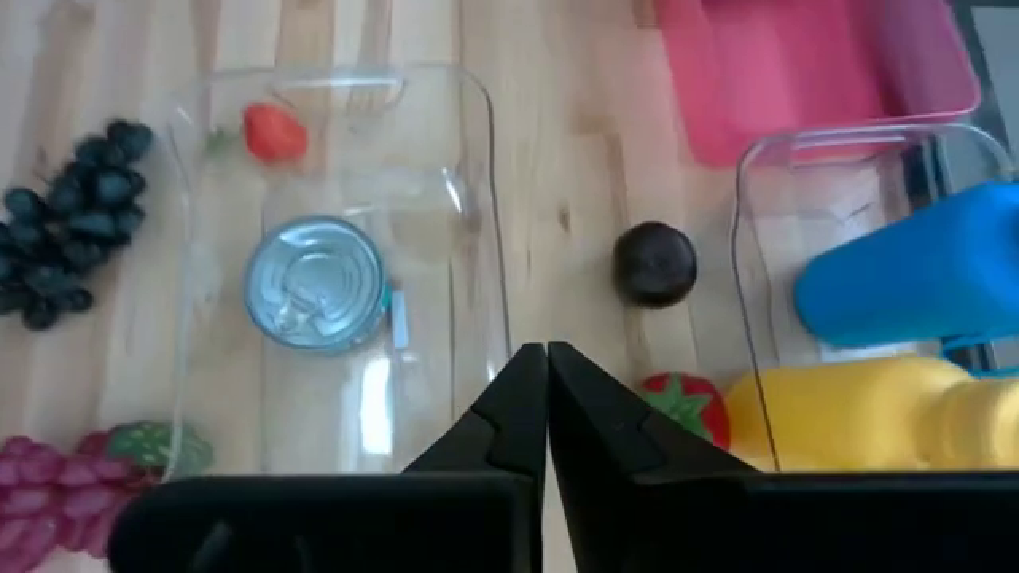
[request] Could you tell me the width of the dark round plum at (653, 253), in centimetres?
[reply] About 5.2 cm.
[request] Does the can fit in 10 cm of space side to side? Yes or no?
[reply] Yes.
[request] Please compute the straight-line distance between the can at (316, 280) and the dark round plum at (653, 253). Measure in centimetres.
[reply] About 21.1 cm.
